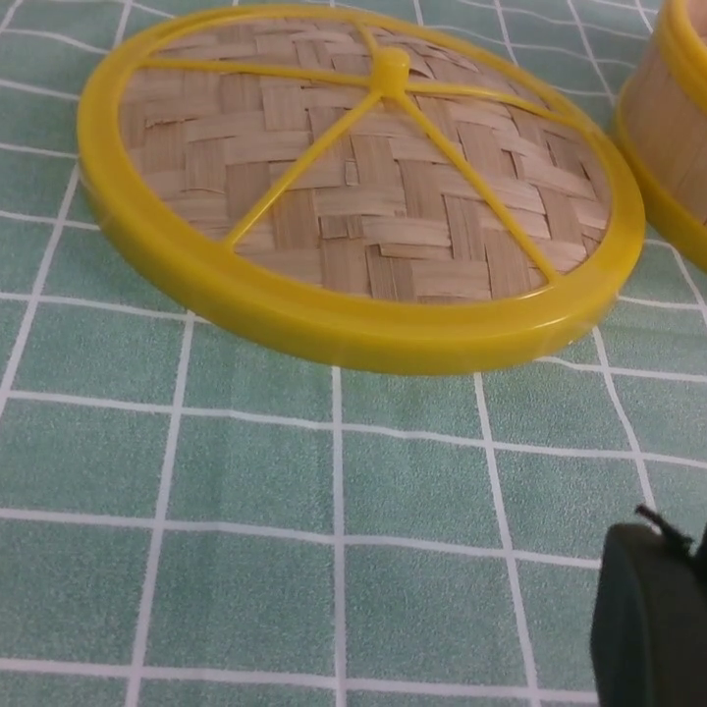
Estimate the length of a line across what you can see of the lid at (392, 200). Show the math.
True size ~ 21.3 cm
Edges: (78, 112), (632, 268)
Apparent size = sqrt((632 - 78)**2 + (268 - 112)**2) = 576 px
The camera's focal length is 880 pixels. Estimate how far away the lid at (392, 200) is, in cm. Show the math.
Distance from the camera = focal length * true size / apparent size = 880 * 21.3 / 576 = 32.5 cm
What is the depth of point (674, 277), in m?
0.361
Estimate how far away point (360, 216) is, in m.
0.301
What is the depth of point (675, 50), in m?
0.362
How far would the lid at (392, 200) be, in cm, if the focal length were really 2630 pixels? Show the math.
Distance from the camera = focal length * true size / apparent size = 2630 * 21.3 / 576 = 97.3 cm
